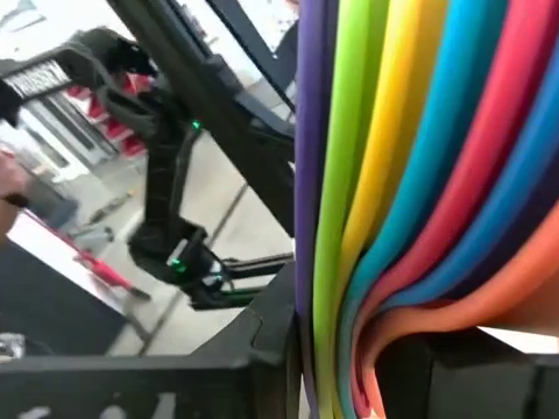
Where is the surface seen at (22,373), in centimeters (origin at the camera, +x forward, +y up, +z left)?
(3.6, -1.5, 2.4)

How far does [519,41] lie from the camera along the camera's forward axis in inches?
1.85

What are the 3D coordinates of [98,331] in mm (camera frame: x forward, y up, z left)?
(2317, -733, 1085)

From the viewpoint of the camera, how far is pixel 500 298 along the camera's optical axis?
6.1 centimetres

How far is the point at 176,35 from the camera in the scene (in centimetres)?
26.9

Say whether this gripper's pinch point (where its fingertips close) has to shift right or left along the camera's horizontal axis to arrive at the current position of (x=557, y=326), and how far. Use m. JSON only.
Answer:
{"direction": "right", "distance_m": 0.037}

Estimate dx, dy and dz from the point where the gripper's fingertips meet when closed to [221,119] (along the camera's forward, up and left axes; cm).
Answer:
(19.0, 8.9, 6.1)

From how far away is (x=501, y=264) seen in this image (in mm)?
62

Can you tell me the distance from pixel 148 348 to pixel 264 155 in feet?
7.472

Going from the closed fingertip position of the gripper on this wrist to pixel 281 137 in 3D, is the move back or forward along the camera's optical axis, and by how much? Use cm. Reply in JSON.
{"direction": "forward", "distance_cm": 19.4}

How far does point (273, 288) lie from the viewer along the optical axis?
0.281 ft

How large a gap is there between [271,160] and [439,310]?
0.257 metres

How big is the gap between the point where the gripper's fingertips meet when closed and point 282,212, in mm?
237

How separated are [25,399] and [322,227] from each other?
0.159ft

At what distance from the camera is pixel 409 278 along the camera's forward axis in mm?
69

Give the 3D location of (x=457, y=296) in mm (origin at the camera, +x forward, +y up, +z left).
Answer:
(67, -16, -33)

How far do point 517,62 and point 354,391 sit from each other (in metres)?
0.073

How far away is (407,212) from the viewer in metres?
0.064

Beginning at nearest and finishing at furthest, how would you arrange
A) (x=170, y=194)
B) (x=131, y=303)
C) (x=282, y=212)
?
(x=282, y=212) < (x=170, y=194) < (x=131, y=303)

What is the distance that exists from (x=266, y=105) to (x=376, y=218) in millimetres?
257

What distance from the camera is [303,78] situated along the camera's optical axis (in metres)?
0.062

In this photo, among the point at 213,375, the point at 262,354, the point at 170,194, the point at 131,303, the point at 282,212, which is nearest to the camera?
the point at 213,375

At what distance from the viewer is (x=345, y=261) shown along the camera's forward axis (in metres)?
0.072

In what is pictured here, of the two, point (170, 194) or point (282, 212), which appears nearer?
point (282, 212)

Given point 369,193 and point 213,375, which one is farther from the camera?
point 369,193

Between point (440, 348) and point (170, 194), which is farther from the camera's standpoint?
point (170, 194)
